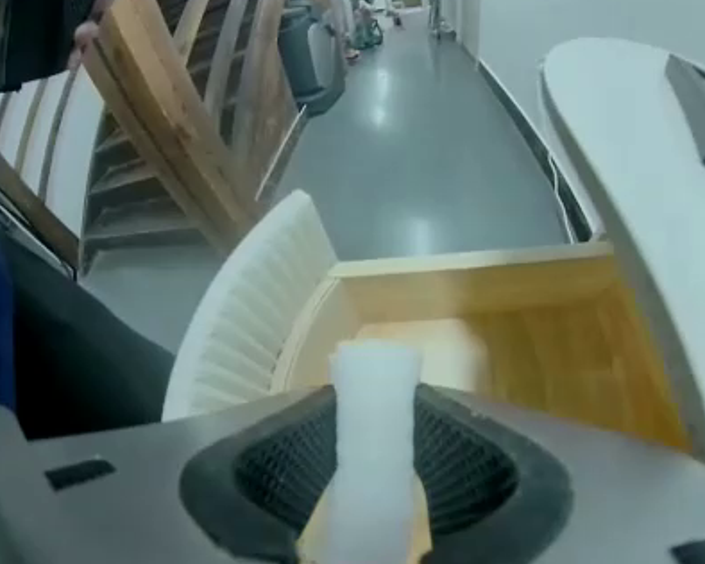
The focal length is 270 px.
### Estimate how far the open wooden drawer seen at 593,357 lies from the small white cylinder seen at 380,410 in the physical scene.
10.3 inches

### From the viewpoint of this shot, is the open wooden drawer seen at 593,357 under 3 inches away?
no

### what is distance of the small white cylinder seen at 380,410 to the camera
3.9 inches

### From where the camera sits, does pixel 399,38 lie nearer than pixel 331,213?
no

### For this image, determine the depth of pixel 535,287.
8.4 inches

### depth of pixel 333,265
8.7 inches

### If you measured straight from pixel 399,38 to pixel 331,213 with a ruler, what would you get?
123.5 inches

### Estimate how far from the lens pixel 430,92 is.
63.2 inches

